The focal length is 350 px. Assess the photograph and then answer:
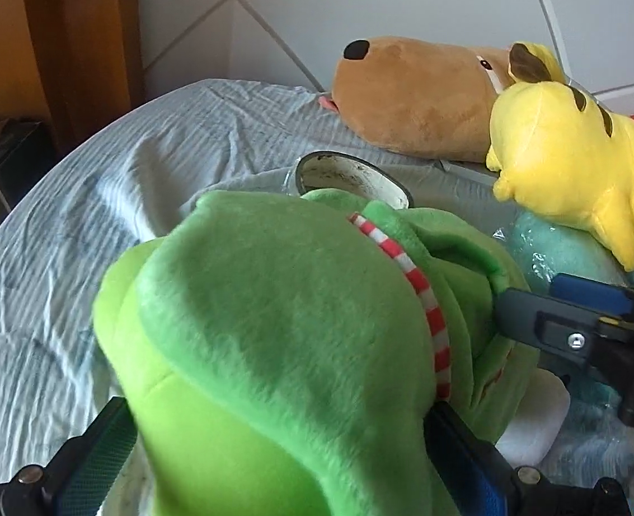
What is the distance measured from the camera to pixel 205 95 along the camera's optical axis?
40.2 centimetres

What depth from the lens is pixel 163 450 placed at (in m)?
0.07

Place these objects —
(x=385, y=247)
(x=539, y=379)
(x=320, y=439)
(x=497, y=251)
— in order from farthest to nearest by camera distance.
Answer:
(x=539, y=379)
(x=497, y=251)
(x=385, y=247)
(x=320, y=439)

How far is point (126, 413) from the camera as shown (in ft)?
0.29

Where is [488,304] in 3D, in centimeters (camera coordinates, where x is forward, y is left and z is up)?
(12.5, -6.9, -1.6)

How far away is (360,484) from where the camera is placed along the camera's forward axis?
0.192 feet

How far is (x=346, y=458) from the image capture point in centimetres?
5.9

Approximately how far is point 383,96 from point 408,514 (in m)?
0.34

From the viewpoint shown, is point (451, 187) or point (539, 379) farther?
point (451, 187)

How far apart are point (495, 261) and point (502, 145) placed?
15.7 cm

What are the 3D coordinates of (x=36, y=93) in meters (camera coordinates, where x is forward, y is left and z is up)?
(0.327, 0.385, 0.258)

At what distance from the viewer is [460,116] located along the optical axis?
0.31 metres

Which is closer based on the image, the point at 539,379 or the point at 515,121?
the point at 539,379

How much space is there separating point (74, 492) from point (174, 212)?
0.785 feet

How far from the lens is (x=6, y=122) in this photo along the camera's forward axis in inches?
13.15

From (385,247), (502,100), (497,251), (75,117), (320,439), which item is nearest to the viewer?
(320,439)

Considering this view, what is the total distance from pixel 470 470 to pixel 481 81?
1.173 feet

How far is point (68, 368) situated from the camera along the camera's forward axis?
17.4 cm

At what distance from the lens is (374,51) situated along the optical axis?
305 mm

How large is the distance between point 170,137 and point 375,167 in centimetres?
21.7

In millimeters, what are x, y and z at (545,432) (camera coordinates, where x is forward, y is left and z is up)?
(171, -159, -108)

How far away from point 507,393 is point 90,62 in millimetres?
573

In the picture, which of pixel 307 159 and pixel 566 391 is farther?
pixel 307 159
